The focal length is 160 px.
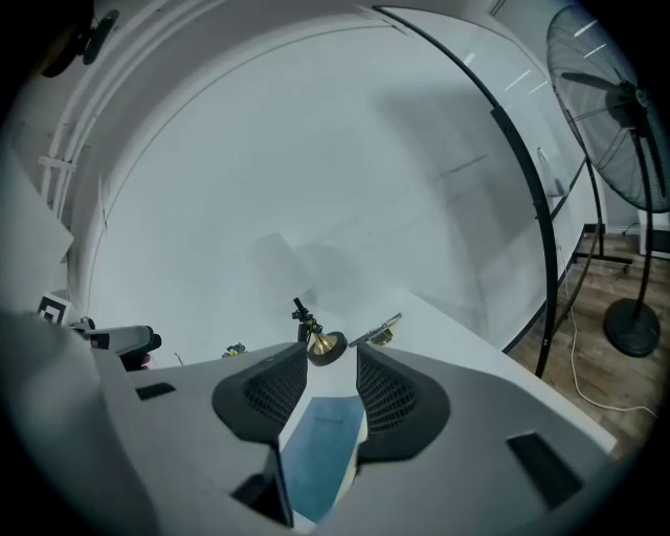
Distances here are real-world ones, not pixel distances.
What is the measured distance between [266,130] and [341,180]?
0.371 meters

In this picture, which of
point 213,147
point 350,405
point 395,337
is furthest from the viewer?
point 213,147

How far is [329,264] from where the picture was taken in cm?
52.9

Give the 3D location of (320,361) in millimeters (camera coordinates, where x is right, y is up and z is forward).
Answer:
(-38, -279, 407)

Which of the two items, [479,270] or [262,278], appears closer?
[262,278]

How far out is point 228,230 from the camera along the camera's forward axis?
51.8 centimetres

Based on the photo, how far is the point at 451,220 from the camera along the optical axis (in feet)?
1.666

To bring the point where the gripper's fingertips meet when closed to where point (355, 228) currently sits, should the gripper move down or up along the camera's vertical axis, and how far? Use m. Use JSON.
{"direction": "up", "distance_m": 0.170}

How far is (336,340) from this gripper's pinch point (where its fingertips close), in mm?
380

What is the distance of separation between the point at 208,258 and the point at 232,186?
292 mm

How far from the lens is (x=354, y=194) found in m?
0.502

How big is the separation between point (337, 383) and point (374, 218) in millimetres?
492

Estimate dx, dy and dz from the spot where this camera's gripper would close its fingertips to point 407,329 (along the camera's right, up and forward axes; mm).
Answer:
(196, -115, 260)

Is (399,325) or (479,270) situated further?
(479,270)

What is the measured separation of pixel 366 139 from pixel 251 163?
430mm

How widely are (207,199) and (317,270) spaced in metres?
0.527

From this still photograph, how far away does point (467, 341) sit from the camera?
0.754 ft

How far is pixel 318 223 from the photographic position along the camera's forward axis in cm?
51.4

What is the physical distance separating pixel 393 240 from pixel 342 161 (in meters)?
0.323

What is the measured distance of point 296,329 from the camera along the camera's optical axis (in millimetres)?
558

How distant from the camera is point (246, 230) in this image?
0.518m

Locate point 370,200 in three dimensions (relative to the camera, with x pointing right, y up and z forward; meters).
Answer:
(0.121, 0.214, 0.504)

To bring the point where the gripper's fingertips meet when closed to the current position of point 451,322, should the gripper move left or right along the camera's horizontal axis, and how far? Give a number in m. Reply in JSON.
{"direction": "right", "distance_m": 0.271}

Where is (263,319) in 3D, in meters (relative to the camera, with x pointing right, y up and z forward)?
(-0.270, -0.214, 0.556)

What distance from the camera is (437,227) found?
20.17 inches

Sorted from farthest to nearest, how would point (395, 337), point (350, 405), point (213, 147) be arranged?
point (213, 147) → point (395, 337) → point (350, 405)

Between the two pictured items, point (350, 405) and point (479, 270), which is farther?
point (479, 270)
